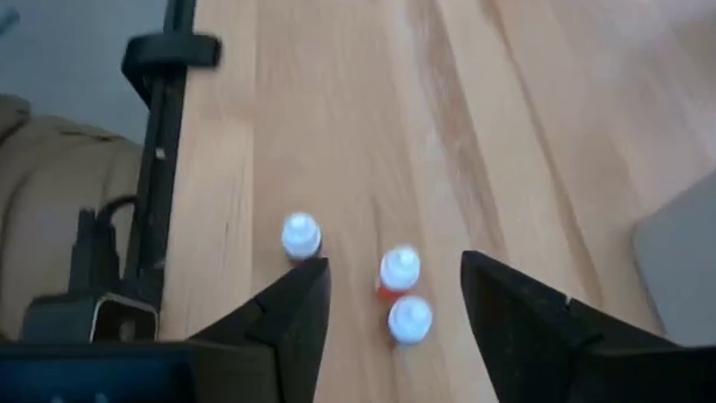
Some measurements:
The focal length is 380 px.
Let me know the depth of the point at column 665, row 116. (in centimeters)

Approximately 26 centimeters

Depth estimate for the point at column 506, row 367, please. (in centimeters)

Approximately 8 centimeters

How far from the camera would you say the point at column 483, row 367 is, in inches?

Approximately 7 inches

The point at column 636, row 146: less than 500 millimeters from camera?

Yes

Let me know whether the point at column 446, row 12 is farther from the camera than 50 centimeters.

No

